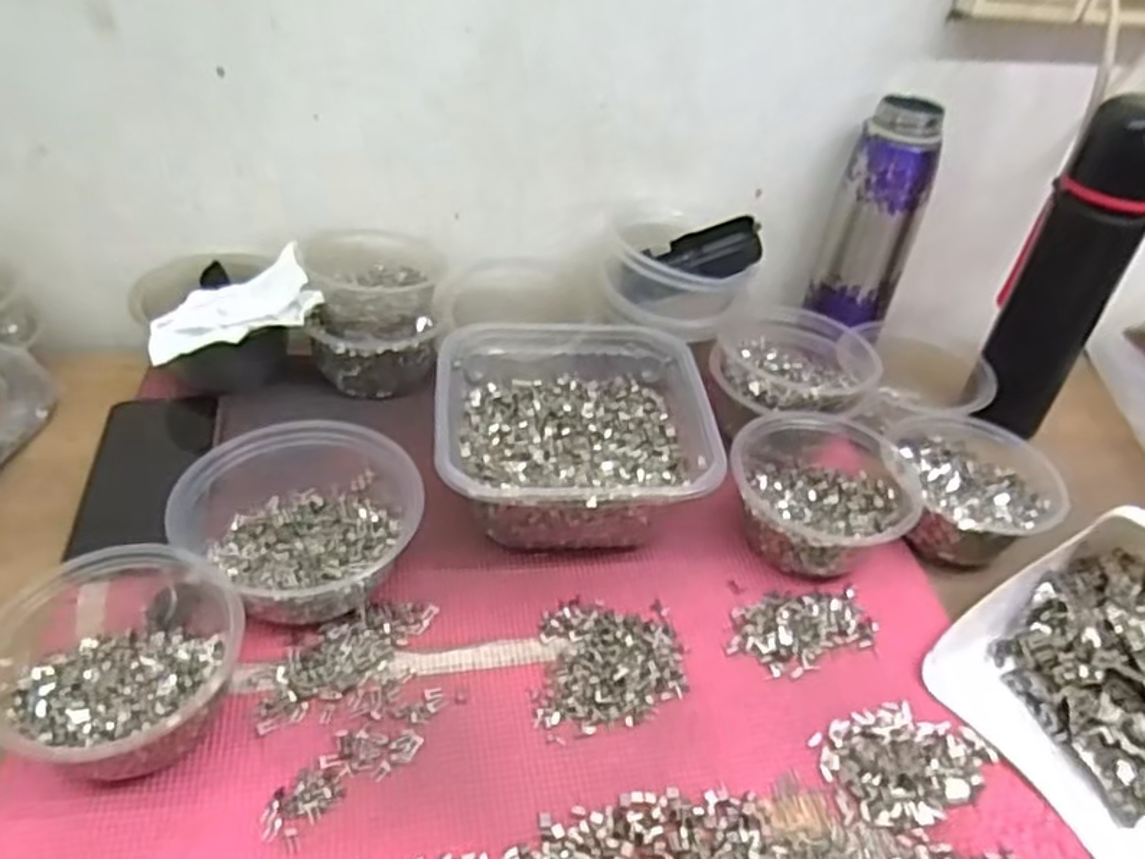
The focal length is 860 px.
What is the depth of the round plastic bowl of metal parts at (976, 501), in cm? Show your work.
Opposite edges: (885, 431), (1068, 512)
Actual size ≈ 13.8 cm
Size in pixels = √((1068 - 885)² + (512 - 431)²) = 200 px
Distance from the camera = focal length · actual size / size in pixels = 860 · 13.8 / 200 = 59.3 cm
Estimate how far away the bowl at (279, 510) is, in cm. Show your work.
Opposite edges: (164, 518), (423, 518)
Actual size ≈ 15.2 cm
Size in pixels = 423 - 164 = 259 px
Distance from the camera = focal length · actual size / size in pixels = 860 · 15.2 / 259 = 50.5 cm
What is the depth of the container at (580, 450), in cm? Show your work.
Opposite edges: (433, 447), (725, 449)
Actual size ≈ 19.4 cm
Size in pixels = √((725 - 433)² + (449 - 447)²) = 292 px
Distance from the camera = focal length · actual size / size in pixels = 860 · 19.4 / 292 = 57.1 cm
